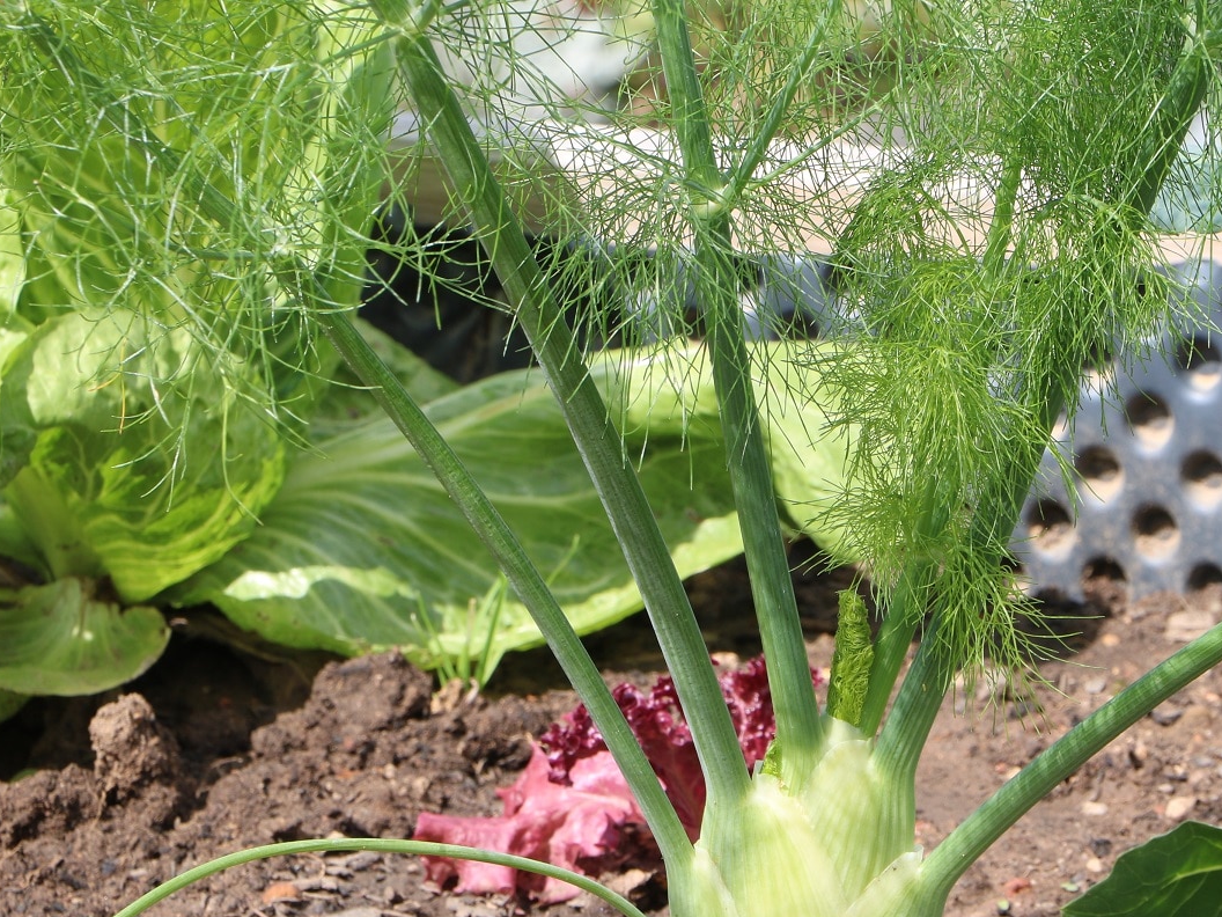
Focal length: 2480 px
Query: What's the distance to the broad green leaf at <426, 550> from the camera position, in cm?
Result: 108.1 cm
